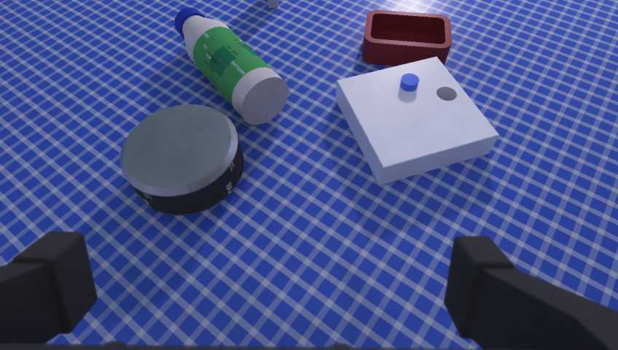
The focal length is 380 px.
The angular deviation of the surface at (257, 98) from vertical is 0°.
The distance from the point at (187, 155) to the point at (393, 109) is 6 inches.
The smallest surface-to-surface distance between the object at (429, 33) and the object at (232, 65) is 4 inches.
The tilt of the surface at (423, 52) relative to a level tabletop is 90°.
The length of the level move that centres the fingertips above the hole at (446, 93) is 9 inches.
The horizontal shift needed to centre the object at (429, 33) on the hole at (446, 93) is 4 inches.
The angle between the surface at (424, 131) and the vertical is 90°.
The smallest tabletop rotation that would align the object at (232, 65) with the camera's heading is 35°.
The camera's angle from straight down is 34°.
